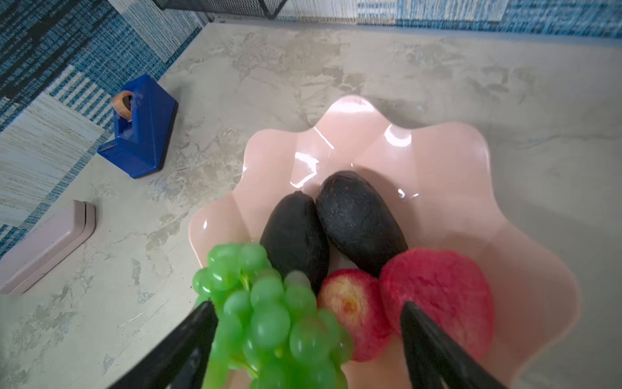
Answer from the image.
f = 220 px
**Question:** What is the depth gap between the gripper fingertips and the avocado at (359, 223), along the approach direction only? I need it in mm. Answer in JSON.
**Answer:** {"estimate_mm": 76}

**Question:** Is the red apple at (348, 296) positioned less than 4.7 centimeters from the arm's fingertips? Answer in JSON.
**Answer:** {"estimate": false}

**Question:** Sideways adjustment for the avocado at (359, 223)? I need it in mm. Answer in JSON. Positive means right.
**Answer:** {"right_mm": 41}

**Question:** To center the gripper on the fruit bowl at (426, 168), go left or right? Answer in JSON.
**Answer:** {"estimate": "right"}

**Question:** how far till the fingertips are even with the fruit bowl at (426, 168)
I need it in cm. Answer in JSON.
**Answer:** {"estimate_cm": 10.3}

